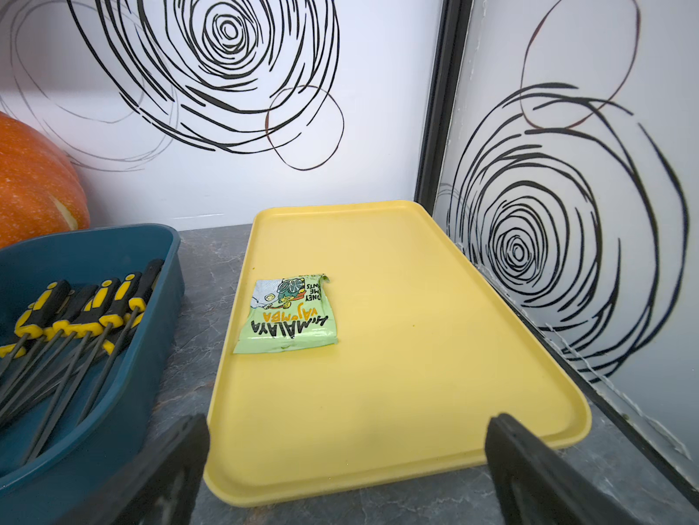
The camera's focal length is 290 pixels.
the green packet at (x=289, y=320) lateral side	Left.
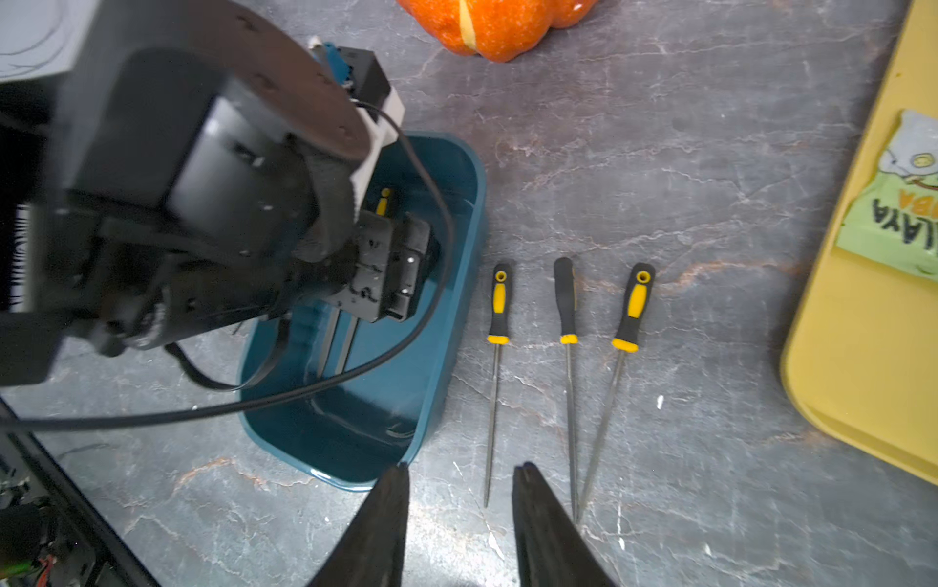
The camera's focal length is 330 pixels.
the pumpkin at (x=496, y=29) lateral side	Right.
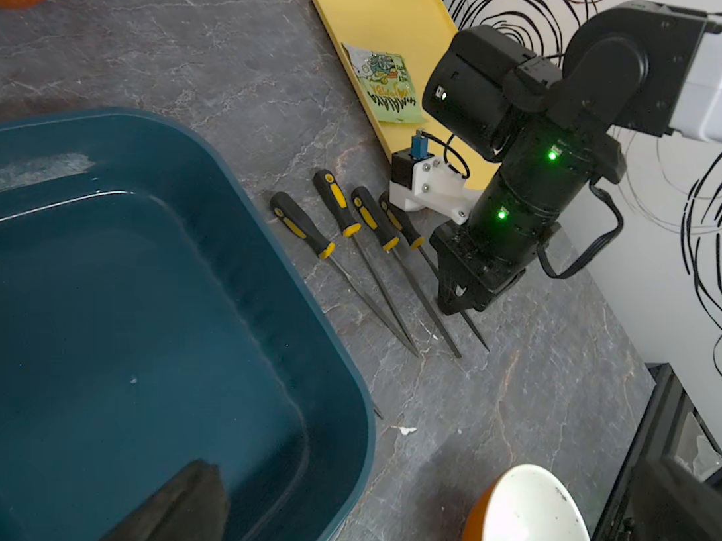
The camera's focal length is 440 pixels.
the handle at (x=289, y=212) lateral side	Left.
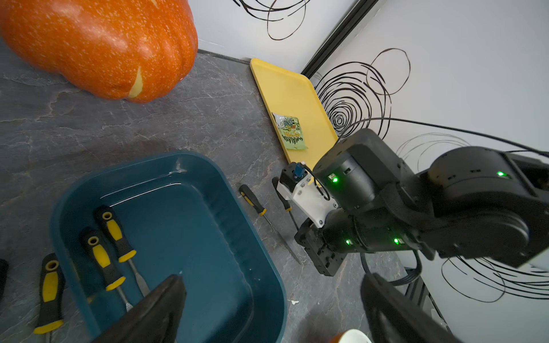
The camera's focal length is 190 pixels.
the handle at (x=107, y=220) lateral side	Left.
